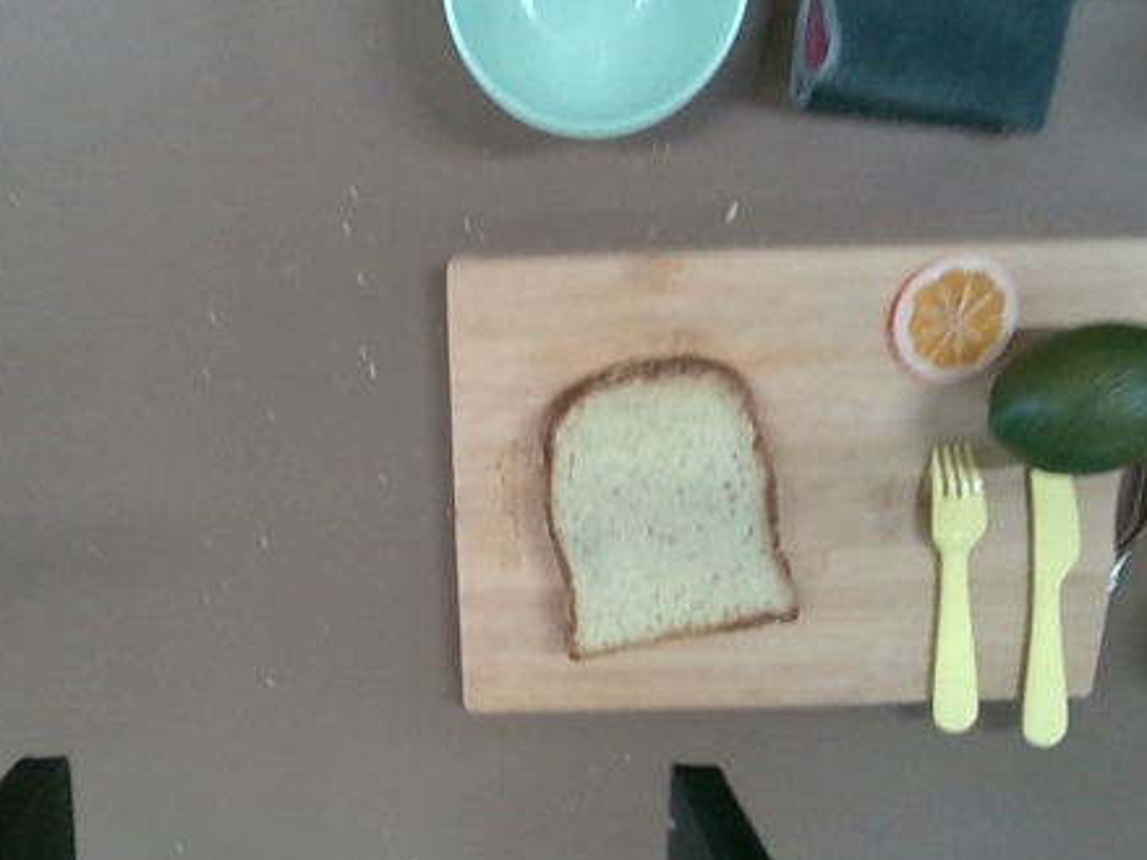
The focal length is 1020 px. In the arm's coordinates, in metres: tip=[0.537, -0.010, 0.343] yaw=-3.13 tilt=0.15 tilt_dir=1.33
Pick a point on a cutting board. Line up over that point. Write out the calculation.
Cutting board: at (798, 317)
Going straight down, the gripper lands at: (443, 365)
Gap right in the image ≈ 0.164 m
Gap up in the image ≈ 0.024 m
Image right, in the arm's axes = (cos(yaw), sin(yaw)) = (cos(-3.13), sin(-3.13)) = (-1.000, -0.012)
Image up, in the arm's axes = (-sin(yaw), cos(yaw)) = (0.012, -1.000)
Move = gap right × image right + gap up × image up = 0.164 × (-1.000, -0.012) + 0.024 × (0.012, -1.000) = (-0.164, -0.026) m
New position = tip + move = (0.537, -0.010) + (-0.164, -0.026) = (0.373, -0.036) m
Length of the move = √((-0.164)² + (-0.026)²) = 0.166 m
Lined up before moving (within 0.02 m)? 0.166 ≥ 0.02, so no
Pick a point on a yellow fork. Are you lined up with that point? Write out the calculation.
Yellow fork: at (954, 479)
Going straight down, the gripper lands at: (443, 365)
Gap right in the image ≈ 0.243 m
Gap up in the image ≈ -0.054 m
Image right, in the arm's axes = (cos(yaw), sin(yaw)) = (cos(-3.13), sin(-3.13)) = (-1.000, -0.012)
Image up, in the arm's axes = (-sin(yaw), cos(yaw)) = (0.012, -1.000)
Move = gap right × image right + gap up × image up = 0.243 × (-1.000, -0.012) + (-0.054) × (0.012, -1.000) = (-0.244, 0.051) m
New position = tip + move = (0.537, -0.010) + (-0.244, 0.051) = (0.293, 0.041) m
Length of the move = √((-0.244)² + 0.051²) = 0.249 m
Lined up (within 0.02 m)? 0.249 ≥ 0.02, so no
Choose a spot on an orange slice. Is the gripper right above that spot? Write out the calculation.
Orange slice: at (954, 309)
Going straight down, the gripper lands at: (443, 365)
Gap right in the image ≈ 0.233 m
Gap up in the image ≈ 0.028 m
Image right, in the arm's axes = (cos(yaw), sin(yaw)) = (cos(-3.13), sin(-3.13)) = (-1.000, -0.012)
Image up, in the arm's axes = (-sin(yaw), cos(yaw)) = (0.012, -1.000)
Move = gap right × image right + gap up × image up = 0.233 × (-1.000, -0.012) + 0.028 × (0.012, -1.000) = (-0.233, -0.031) m
New position = tip + move = (0.537, -0.010) + (-0.233, -0.031) = (0.304, -0.041) m
Length of the move = √((-0.233)² + (-0.031)²) = 0.235 m
Lined up (within 0.02 m)? 0.235 ≥ 0.02, so no
